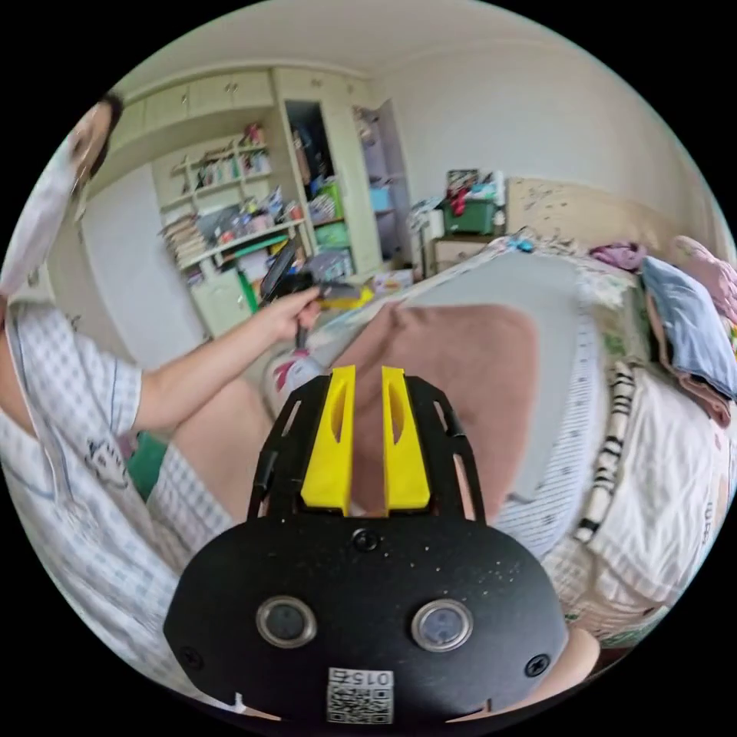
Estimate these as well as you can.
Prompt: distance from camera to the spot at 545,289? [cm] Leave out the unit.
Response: 67.1

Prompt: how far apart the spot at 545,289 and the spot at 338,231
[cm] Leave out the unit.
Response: 248.2

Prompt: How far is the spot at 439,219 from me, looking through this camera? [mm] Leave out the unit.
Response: 2032

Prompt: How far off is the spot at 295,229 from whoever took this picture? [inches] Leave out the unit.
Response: 83.1

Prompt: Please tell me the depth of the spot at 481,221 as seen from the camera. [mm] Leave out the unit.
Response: 1767

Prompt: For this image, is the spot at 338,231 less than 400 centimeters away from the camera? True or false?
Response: True

